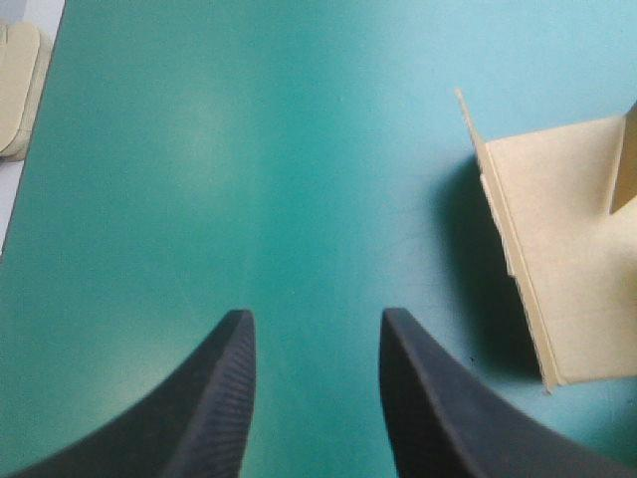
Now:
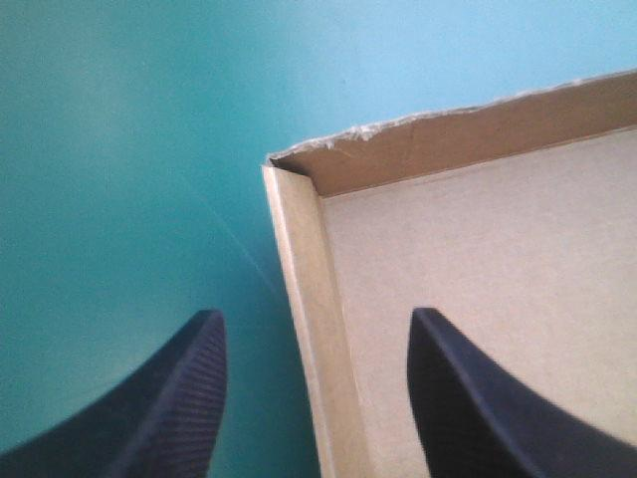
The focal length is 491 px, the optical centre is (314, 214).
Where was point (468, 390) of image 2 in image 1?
on the gripper
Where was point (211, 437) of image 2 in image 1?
on the gripper
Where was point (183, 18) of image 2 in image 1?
out of view
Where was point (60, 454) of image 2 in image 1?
on the gripper
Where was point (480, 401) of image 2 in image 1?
on the gripper
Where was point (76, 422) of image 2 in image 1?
on the gripper
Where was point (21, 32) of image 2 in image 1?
out of view
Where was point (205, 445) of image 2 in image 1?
on the gripper
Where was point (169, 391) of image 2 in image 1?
on the gripper
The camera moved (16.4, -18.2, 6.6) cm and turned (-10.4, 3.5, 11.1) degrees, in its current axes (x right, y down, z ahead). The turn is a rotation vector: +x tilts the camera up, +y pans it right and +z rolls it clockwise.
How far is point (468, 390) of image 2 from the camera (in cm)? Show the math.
Match in image 1: it moves with the camera, so can't triangulate
Depth by eye ≈ 8.1 cm
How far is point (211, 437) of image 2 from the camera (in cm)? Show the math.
Match in image 1: it moves with the camera, so can't triangulate
Depth by eye ≈ 10.7 cm
